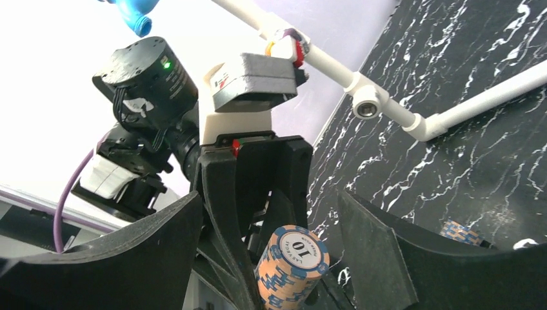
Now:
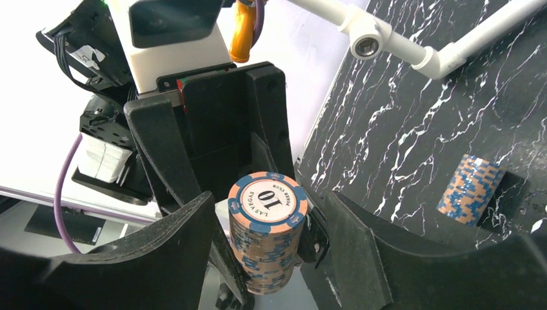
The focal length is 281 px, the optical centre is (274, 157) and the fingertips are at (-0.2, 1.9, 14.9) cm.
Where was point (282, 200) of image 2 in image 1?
[310, 251]
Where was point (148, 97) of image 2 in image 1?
[216, 152]
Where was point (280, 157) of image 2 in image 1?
[299, 212]
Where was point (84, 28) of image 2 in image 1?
[144, 85]
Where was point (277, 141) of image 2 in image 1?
[298, 200]
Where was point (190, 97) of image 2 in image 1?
[242, 155]
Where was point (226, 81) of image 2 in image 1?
[270, 146]
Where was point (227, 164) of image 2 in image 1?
[248, 209]
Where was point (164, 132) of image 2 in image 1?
[225, 183]
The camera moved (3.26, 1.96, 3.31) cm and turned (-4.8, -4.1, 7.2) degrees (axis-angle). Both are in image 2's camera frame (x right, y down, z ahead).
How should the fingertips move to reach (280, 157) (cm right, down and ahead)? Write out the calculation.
Match in image 1: (299, 212)
Lens distortion: small
With the camera's turn undone = (299, 212) rotated by (4.8, 4.1, -7.2) degrees = (324, 184)
Parallax in x = 324 - 280 = 44 px
Pixels from centre = 324 - 274 = 50 px
Depth = (focal length · move right - pixels from centre · move ahead) / parallax = (281 · 3.26 - 50 · 3.31) / 44 = (916.06 - 165.5) / 44 = 750.56 / 44 = 17.1 cm
Right of the camera = (x - centre x) · depth / focal length = (280 - 274) · 17.1 / 281 = 0.4 cm
Down from the camera = (y - centre y) · depth / focal length = (157 - 157) · 17.1 / 281 = 0.0 cm
Offset = (right, down, depth) - fingertips = (0.4, 0.0, 17.1) - (-0.2, 1.9, 14.9) = (0.6, -1.9, 2.2) cm
If I closed now, would that point be between the fingertips? no
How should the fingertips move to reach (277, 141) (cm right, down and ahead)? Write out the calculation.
Match in image 1: (298, 200)
Lens distortion: small
With the camera's turn undone = (298, 200) rotated by (4.8, 4.1, -7.2) degrees = (322, 172)
Parallax in x = 322 - 277 = 45 px
Pixels from centre = 322 - 274 = 48 px
Depth = (focal length · move right - pixels from centre · move ahead) / parallax = (281 · 3.26 - 48 · 3.31) / 45 = (916.06 - 158.88) / 45 = 757.18 / 45 = 16.8 cm
Right of the camera = (x - centre x) · depth / focal length = (277 - 274) · 16.8 / 281 = 0.2 cm
Down from the camera = (y - centre y) · depth / focal length = (141 - 157) · 16.8 / 281 = -1.0 cm
Offset = (right, down, depth) - fingertips = (0.2, -1.0, 16.8) - (-0.2, 1.9, 14.9) = (0.4, -2.9, 1.9) cm
If I closed now, would that point be between the fingertips? no
